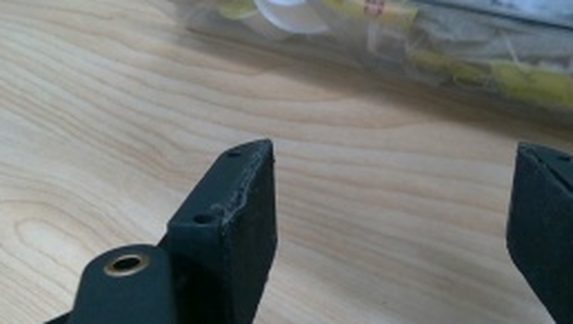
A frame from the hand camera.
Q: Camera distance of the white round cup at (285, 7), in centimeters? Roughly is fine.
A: 20
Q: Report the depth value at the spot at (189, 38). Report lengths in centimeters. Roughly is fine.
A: 29
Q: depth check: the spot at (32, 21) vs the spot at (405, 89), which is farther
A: spot at (32, 21)
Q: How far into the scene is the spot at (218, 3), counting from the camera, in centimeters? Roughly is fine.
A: 23
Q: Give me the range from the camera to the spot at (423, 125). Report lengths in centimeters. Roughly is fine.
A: 20
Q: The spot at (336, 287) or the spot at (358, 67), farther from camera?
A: spot at (358, 67)
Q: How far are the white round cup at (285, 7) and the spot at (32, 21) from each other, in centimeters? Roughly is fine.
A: 23
